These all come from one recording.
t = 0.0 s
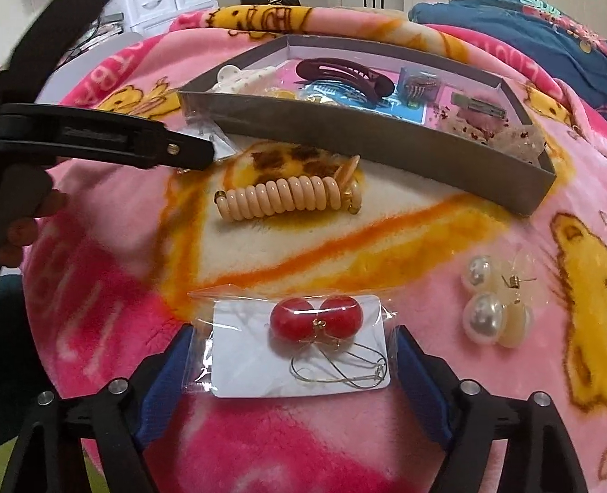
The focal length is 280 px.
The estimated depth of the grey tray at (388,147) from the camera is 17 cm.
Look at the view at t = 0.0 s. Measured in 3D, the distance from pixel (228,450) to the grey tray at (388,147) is 19 cm.
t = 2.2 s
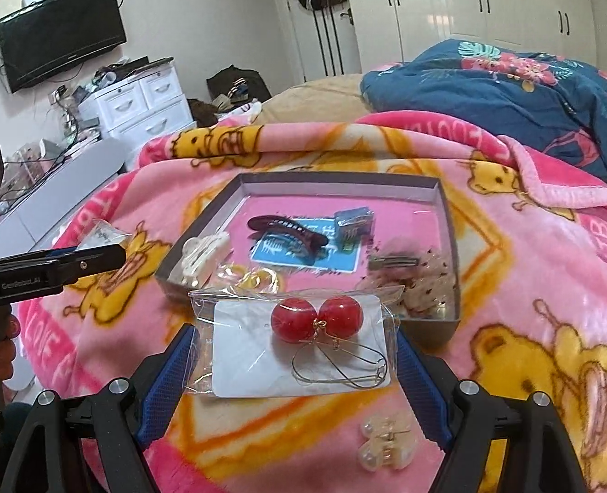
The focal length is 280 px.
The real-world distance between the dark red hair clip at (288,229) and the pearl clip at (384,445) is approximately 25 cm.
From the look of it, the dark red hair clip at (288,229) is 33 cm from the camera.
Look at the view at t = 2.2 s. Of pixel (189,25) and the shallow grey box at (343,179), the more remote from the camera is pixel (189,25).
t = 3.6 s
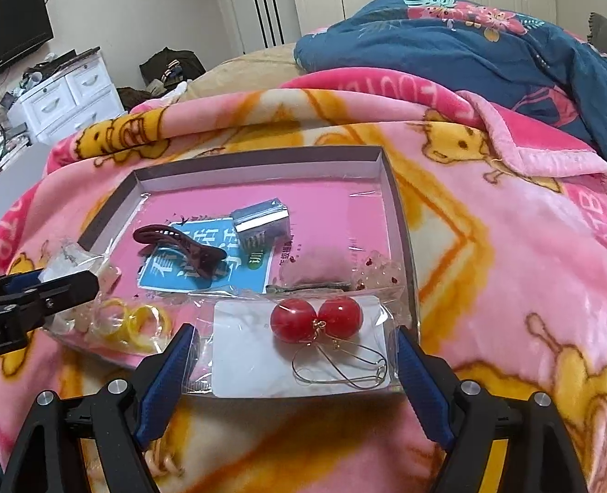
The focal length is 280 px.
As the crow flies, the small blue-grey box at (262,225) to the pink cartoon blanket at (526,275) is 22 cm.
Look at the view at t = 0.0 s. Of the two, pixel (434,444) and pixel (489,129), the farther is pixel (489,129).
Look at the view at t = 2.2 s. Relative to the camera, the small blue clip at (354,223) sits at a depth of 31 cm.
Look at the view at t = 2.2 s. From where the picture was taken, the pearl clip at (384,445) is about 14 cm away.
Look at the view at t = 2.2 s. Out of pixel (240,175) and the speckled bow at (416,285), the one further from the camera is pixel (240,175).
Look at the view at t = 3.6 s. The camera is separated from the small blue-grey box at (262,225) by 22 cm.
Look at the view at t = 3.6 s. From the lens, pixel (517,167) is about 26 cm away.
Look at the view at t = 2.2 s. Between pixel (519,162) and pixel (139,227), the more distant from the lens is pixel (139,227).
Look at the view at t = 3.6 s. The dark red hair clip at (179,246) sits 23 cm from the camera.
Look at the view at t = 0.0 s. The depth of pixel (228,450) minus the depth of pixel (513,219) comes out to -7 cm.
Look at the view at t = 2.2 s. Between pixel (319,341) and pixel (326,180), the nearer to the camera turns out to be pixel (319,341).
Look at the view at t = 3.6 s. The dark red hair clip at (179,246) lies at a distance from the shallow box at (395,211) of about 18 cm.
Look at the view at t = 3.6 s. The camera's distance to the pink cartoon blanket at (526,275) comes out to 17 cm.
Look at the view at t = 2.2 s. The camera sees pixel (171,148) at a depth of 54 cm.
